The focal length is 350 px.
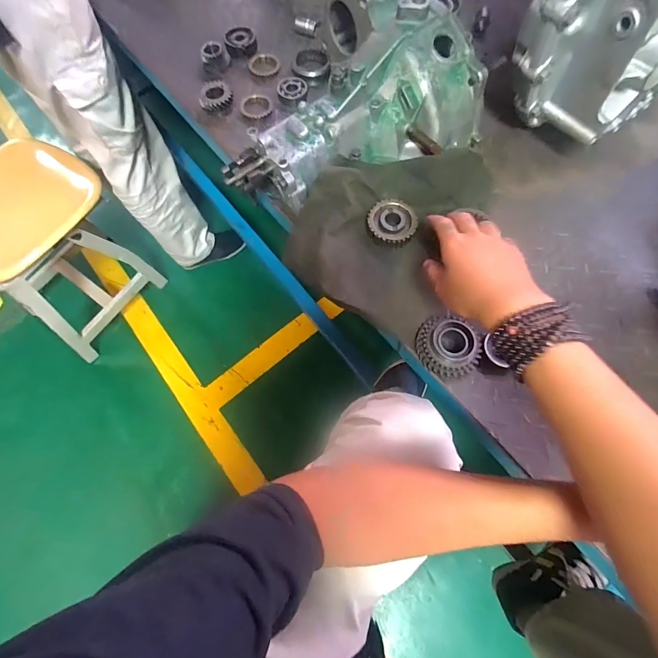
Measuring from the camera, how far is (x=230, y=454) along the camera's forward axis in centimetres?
108.1

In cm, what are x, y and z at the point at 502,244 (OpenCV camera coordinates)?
(17.9, -8.7, 36.2)

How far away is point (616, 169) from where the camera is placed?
542mm

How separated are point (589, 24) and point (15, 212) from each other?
140.9 cm

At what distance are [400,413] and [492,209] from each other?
0.34 metres

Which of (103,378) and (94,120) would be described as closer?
(94,120)

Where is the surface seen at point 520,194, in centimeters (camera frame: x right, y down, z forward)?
(29.1, -20.4, 53.4)

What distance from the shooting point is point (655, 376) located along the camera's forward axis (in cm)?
42.7

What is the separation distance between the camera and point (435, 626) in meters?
0.90

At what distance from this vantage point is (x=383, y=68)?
1.508 feet

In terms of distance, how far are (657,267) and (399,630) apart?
991 millimetres

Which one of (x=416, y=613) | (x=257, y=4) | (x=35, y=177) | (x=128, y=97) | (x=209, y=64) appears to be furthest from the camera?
(x=35, y=177)

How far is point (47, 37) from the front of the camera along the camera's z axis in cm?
63.7

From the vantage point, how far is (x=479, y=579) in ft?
2.98

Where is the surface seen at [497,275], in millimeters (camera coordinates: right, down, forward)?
(150, -48, 314)

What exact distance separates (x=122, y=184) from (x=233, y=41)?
48.6 centimetres

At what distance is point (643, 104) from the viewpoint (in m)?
0.49

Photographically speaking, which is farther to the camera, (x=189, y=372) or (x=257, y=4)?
(x=189, y=372)

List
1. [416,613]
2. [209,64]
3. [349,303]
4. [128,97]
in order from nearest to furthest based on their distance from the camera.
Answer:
1. [349,303]
2. [209,64]
3. [128,97]
4. [416,613]

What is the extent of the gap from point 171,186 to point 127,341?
57.2 cm

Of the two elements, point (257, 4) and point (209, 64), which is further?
point (257, 4)

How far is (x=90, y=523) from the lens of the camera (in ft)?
3.75

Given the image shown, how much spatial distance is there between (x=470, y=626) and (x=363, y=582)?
0.80 metres
